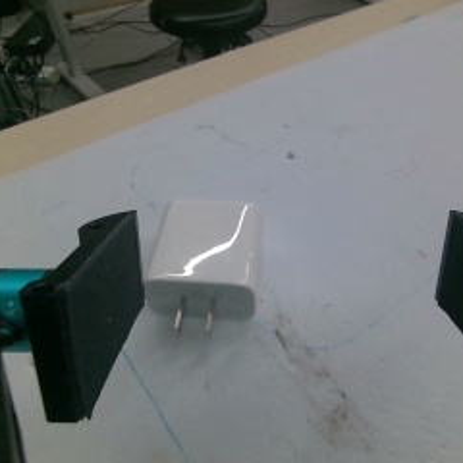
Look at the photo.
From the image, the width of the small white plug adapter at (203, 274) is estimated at 5 cm.
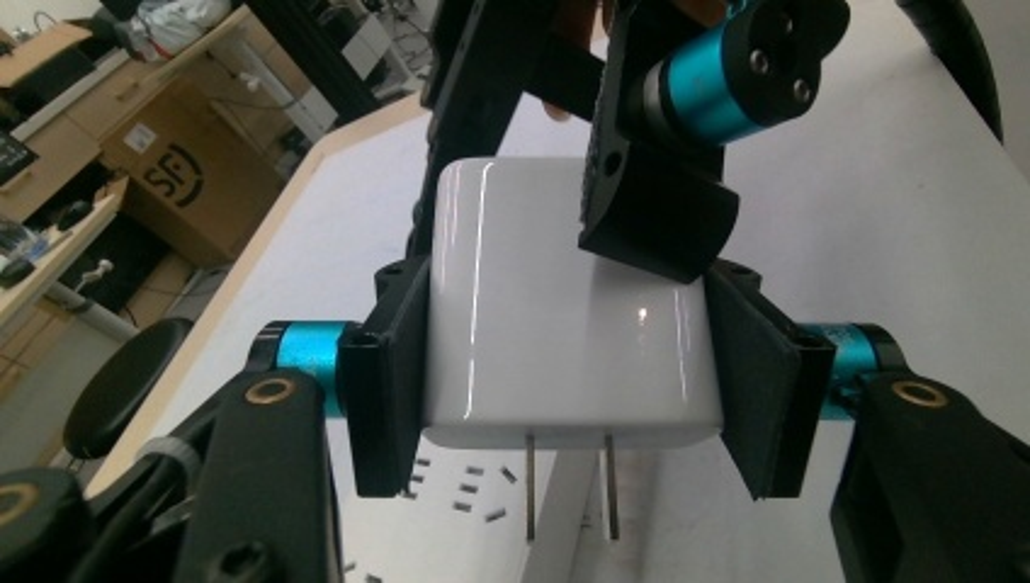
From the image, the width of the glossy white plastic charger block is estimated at 5 cm.
